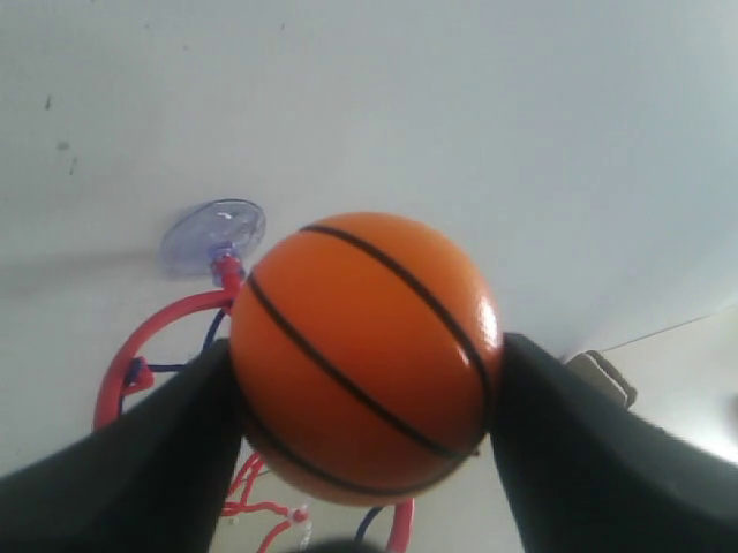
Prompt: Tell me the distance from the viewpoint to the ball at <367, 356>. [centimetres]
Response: roughly 10.0cm

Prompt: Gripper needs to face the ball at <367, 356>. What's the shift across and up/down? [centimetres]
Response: left: 0.2cm, then up: 1.9cm

